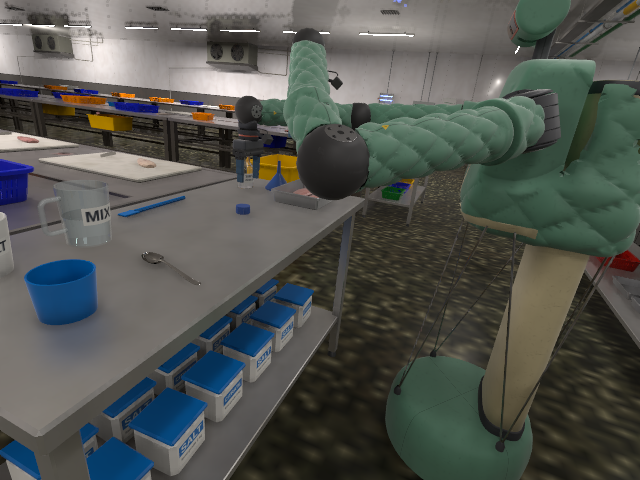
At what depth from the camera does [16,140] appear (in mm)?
1986

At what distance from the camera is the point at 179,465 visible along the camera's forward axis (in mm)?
933

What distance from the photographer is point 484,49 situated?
839.7 centimetres

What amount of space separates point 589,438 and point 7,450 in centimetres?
203.6

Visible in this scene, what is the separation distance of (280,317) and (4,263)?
0.92 m

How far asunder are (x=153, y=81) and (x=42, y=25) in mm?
3431

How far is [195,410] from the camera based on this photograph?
974 millimetres

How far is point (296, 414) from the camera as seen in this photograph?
1.47m

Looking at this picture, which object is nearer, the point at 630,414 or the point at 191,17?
the point at 630,414

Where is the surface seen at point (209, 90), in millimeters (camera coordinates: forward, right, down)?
(12543, -3969, -5369)

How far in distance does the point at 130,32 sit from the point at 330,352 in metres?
13.52

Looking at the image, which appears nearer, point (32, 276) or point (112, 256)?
point (32, 276)

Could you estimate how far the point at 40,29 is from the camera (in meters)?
12.80

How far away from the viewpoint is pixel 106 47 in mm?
13738

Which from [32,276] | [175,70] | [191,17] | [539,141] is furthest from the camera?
[175,70]

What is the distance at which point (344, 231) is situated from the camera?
5.179ft

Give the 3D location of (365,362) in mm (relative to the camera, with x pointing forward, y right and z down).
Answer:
(1810, 236, 635)

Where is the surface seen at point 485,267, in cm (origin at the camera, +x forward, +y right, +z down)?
(313.0, 148.3, 24.7)

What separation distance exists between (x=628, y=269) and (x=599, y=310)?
16.97 inches

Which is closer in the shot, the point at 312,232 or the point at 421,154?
the point at 421,154

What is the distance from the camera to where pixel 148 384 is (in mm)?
1044

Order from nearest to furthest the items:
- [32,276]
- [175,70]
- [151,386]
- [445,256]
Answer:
1. [32,276]
2. [151,386]
3. [445,256]
4. [175,70]

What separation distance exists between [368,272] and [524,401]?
172.1 cm
